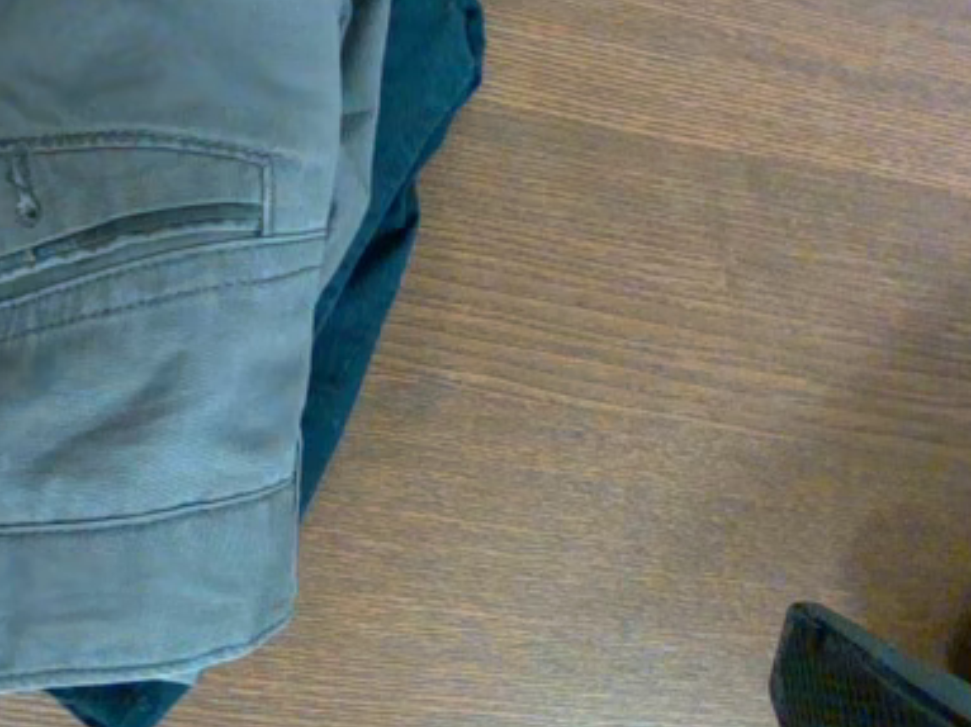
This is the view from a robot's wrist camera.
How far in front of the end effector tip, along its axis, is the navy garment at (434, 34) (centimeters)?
approximately 20.0cm
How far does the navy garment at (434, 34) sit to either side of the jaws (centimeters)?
1.6cm right
